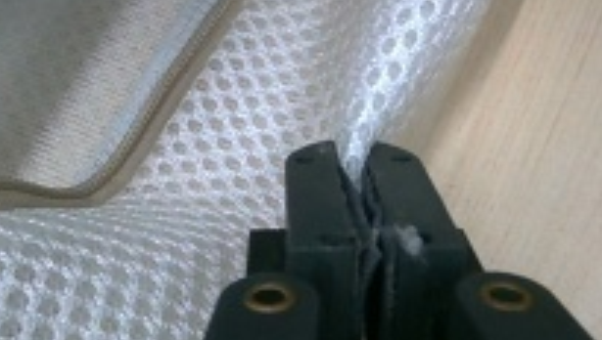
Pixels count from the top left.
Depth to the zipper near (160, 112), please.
The zipper near (160, 112) sits about 12.5 cm away.

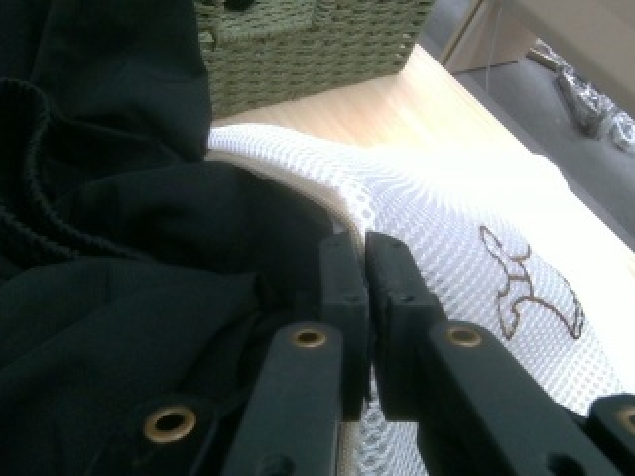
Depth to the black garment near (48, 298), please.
The black garment near (48, 298) sits about 14.1 cm away.

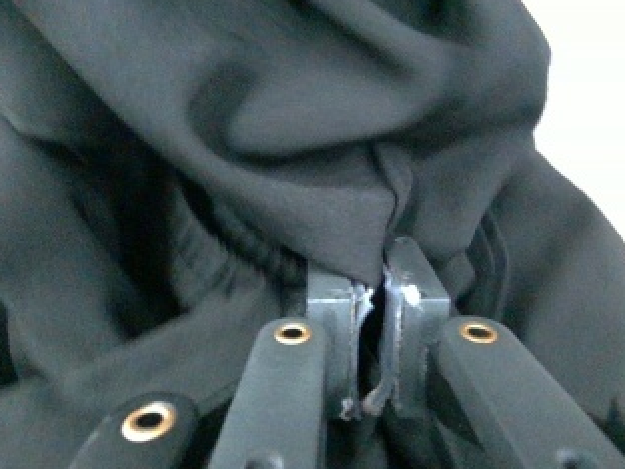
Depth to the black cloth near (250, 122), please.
The black cloth near (250, 122) sits about 8.3 cm away.

